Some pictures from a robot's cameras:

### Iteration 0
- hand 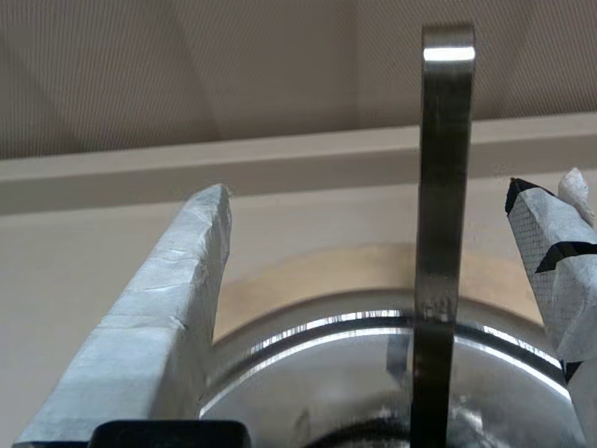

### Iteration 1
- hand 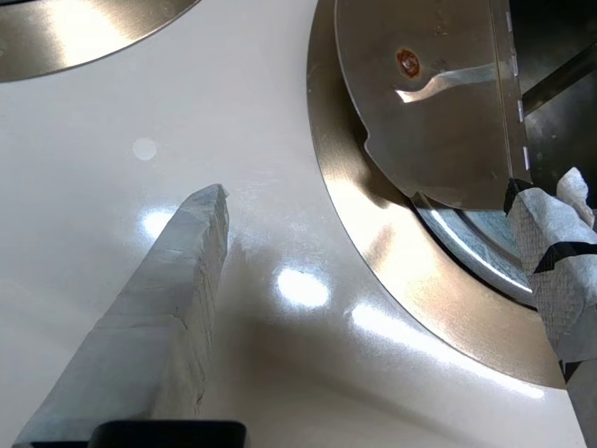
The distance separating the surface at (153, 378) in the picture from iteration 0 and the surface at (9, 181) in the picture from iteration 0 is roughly 0.222 m.
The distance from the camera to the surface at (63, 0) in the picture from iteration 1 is 0.201 m.
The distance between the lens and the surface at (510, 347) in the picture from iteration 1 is 0.196 m.
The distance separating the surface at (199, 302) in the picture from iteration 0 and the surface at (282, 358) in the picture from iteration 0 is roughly 0.118 m.
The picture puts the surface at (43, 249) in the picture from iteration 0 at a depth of 0.255 m.
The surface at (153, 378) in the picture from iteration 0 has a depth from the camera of 0.068 m.
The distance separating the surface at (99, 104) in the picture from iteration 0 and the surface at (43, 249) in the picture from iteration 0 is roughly 0.083 m.
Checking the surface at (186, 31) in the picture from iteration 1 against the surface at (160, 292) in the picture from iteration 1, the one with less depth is the surface at (160, 292) in the picture from iteration 1.
